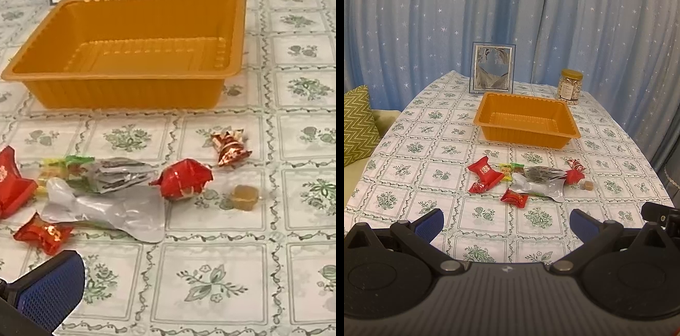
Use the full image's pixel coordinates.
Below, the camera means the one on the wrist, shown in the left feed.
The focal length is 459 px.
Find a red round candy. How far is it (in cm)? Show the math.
Position in the image: (184, 181)
Opposite edges: (159, 188), (210, 169)
Span in the image = √((210 − 159)² + (188 − 169)²) = 54 px
Physical span ≈ 4.5 cm
Depth = focal length × physical span / span in the image = 459 × 4.5 / 54 = 38.2 cm
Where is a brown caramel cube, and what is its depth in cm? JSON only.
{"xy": [245, 198], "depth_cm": 39.5}
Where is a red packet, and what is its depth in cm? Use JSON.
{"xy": [6, 181], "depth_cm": 39.9}
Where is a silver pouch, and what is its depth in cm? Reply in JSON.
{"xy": [107, 209], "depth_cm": 37.4}
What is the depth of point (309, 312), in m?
0.32
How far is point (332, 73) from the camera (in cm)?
55.9
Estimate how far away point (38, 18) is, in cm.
73.0
